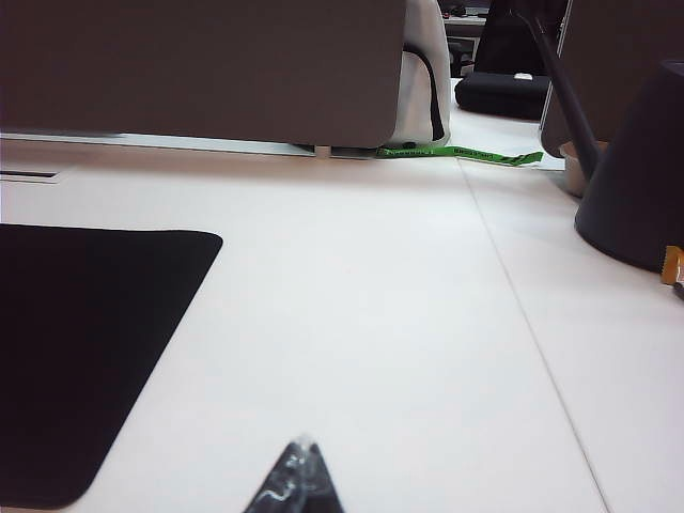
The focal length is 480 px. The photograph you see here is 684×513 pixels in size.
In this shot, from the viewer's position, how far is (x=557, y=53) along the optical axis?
0.59 m

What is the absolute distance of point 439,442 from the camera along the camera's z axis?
27.9 cm

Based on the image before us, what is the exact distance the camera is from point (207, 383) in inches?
12.27

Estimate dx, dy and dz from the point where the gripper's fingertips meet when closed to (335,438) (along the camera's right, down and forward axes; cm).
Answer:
(0.1, 6.8, 18.2)

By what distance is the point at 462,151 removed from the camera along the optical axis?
28.99 inches

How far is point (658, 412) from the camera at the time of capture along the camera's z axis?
0.31m

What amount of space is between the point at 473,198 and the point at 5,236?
50.2cm

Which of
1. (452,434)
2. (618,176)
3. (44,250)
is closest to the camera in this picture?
(452,434)

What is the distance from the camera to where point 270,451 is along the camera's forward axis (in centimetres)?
26.9

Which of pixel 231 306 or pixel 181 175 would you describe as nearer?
pixel 231 306

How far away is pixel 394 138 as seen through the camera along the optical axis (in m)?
0.73

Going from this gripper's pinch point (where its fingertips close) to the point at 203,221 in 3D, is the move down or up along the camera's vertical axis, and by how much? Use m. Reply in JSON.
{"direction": "up", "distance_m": 0.072}

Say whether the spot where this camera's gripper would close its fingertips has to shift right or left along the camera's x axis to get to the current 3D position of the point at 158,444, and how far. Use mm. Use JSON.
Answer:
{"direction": "left", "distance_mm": 96}

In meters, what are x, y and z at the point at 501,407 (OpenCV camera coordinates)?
(0.096, 0.095, 0.305)

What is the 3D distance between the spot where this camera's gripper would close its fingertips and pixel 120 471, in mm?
207

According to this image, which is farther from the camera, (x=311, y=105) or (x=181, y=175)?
(x=311, y=105)

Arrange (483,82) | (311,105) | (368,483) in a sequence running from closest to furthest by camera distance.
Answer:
(368,483)
(311,105)
(483,82)

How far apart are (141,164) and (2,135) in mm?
264

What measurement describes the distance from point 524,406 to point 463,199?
0.33 m

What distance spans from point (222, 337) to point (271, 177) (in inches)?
12.76

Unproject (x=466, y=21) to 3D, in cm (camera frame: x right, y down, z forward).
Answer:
(88.6, -174.6, 365.8)

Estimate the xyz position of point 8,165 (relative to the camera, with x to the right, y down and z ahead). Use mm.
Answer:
(-441, -117, 632)

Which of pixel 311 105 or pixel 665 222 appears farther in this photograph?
pixel 311 105

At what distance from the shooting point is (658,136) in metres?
0.44

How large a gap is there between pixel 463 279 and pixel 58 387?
0.32 m

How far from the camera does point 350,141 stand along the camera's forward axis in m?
0.69

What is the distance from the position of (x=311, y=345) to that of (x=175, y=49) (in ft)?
1.61
